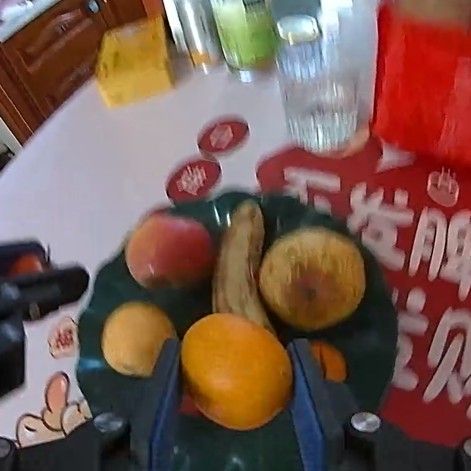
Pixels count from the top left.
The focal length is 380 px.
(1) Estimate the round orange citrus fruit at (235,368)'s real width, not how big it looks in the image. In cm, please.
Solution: Around 3.0cm across.
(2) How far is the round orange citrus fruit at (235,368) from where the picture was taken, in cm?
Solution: Its depth is about 9.8cm.
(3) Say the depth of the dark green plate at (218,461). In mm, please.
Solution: The depth is 225mm.
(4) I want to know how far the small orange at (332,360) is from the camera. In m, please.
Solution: 0.227m.
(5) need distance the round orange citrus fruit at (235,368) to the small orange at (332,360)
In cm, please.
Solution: roughly 14.8cm
